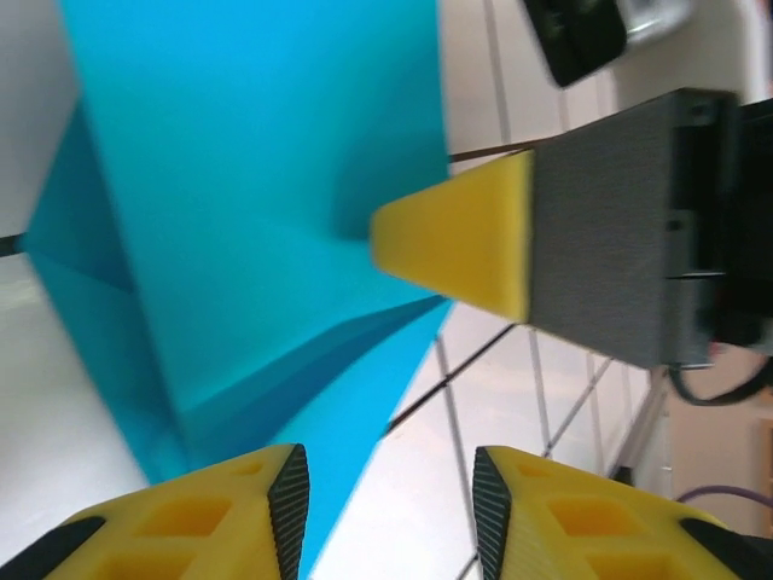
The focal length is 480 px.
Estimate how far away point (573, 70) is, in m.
0.16
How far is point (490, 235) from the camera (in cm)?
9.8
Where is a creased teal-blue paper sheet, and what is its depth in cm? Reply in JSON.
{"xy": [239, 135], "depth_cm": 11.0}
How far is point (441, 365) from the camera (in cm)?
22.4
